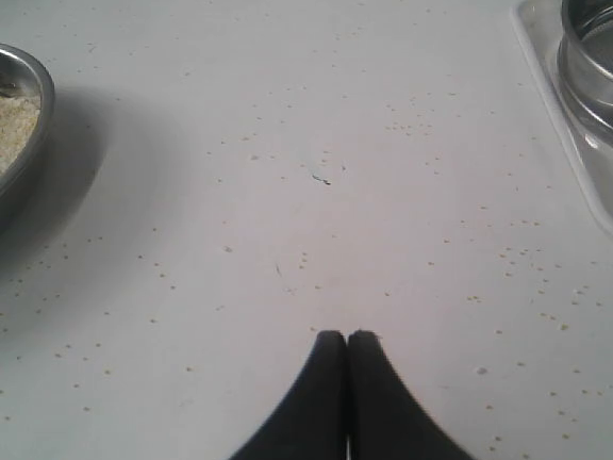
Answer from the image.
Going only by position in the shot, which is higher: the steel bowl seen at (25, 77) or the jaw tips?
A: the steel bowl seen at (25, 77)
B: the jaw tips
A
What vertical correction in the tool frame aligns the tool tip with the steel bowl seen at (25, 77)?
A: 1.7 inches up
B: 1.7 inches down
A
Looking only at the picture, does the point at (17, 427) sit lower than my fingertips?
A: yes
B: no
A
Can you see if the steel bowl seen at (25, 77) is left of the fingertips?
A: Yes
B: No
A
